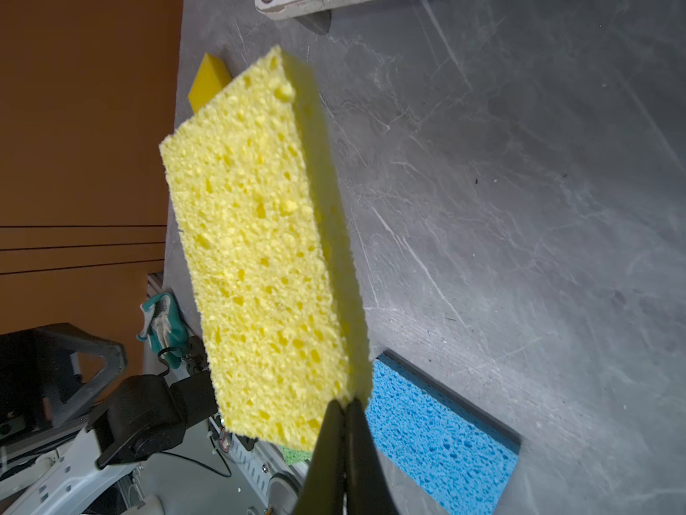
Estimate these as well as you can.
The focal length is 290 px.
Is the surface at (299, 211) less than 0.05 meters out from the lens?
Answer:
no
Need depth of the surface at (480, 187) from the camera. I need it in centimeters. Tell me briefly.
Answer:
The depth of the surface at (480, 187) is 20.9 centimeters.
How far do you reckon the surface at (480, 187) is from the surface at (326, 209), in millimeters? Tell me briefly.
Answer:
Straight-line distance, the surface at (480, 187) to the surface at (326, 209): 164 millimeters.
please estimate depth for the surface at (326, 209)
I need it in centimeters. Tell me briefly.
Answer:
The camera sees the surface at (326, 209) at a depth of 8.9 centimeters.
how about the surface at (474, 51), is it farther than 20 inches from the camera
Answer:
no
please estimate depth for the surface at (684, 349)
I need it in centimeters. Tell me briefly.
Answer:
The estimated depth of the surface at (684, 349) from the camera is 15.4 centimeters.
